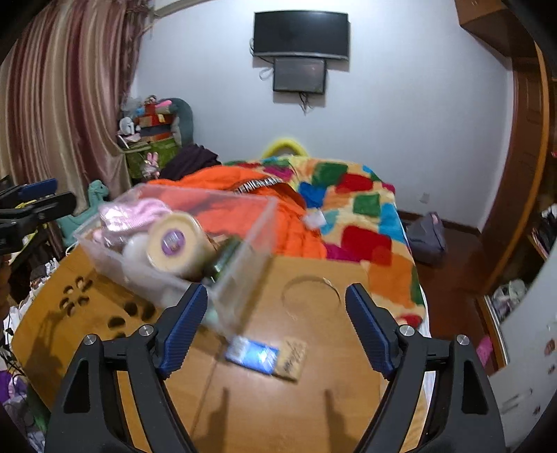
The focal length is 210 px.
the spot at x=186, y=178 depth value:
0.433 m.
pixel of the tan card:
x=292, y=359
wooden table pixel:
x=313, y=401
pixel of the patchwork quilt:
x=352, y=209
